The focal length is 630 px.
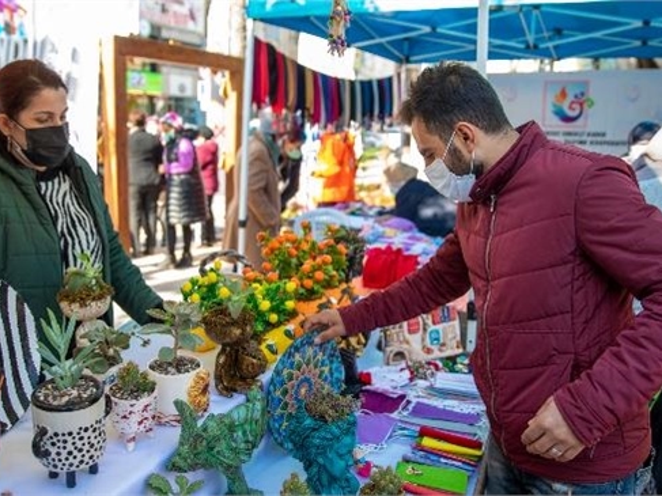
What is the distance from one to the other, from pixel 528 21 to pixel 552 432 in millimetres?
5902

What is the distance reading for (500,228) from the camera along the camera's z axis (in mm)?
1427

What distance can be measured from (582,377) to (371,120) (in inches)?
296

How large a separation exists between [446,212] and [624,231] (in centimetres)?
337

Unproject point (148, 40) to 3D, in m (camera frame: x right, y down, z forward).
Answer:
(-1.79, -2.05, 6.16)

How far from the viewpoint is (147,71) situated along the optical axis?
18.0 metres

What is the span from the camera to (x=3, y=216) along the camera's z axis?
5.50ft

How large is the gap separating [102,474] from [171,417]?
8.7 inches

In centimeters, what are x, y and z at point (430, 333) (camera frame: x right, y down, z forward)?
(40, 35, 257)

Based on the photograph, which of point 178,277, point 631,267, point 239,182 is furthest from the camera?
point 178,277

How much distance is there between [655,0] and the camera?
483 centimetres

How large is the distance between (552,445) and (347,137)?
687cm

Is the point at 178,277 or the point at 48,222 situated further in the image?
the point at 178,277

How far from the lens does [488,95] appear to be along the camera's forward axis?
1422mm

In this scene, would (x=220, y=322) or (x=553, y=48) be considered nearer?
(x=220, y=322)

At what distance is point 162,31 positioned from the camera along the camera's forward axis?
7050 millimetres

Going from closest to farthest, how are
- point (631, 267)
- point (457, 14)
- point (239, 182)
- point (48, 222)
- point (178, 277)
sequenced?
point (631, 267) → point (48, 222) → point (239, 182) → point (457, 14) → point (178, 277)

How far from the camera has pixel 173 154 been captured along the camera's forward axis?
7120mm

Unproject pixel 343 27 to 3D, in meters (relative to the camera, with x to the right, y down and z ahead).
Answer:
(0.05, -0.88, 2.52)

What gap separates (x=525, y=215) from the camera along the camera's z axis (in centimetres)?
138

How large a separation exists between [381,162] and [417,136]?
356 inches

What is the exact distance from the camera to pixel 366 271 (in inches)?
125

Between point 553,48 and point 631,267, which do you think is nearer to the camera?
point 631,267
